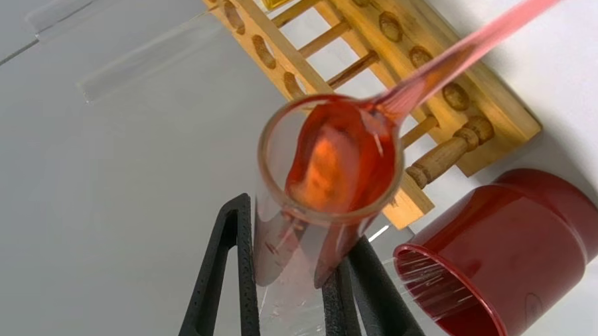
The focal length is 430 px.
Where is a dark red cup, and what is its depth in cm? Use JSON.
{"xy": [490, 265], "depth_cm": 22.3}
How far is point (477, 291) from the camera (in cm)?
21.7
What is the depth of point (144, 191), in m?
0.45
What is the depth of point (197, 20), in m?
0.49
